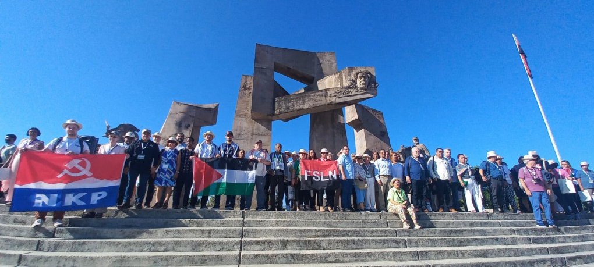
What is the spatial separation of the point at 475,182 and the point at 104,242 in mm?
9870

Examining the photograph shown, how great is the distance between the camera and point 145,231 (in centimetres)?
469

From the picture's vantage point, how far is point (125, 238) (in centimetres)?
456

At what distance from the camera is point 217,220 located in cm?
527

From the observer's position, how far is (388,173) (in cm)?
790

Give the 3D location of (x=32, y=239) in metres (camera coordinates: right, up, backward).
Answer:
(-4.45, -1.78, -4.28)

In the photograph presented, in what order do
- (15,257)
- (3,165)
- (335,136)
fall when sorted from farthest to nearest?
(335,136), (3,165), (15,257)

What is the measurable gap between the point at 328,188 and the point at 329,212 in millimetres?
1175

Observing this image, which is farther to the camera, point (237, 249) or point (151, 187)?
point (151, 187)

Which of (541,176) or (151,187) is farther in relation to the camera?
(541,176)

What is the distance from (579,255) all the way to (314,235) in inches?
251

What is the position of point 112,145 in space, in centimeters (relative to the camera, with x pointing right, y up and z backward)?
(-430, -29, -594)

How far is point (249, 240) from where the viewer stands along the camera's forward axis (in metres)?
4.61

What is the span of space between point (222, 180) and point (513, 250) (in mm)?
6989

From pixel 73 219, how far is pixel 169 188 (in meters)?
1.87

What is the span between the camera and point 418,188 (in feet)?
24.9

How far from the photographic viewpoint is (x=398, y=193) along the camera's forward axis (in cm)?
669

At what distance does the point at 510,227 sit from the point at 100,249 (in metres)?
9.68

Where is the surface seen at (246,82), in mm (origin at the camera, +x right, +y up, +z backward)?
(-2554, 2598, -12898)

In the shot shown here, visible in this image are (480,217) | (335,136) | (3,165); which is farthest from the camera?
(335,136)

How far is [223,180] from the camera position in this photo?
688 centimetres

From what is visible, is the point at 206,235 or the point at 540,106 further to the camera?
the point at 540,106

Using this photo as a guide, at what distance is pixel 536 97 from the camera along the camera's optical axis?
14594mm
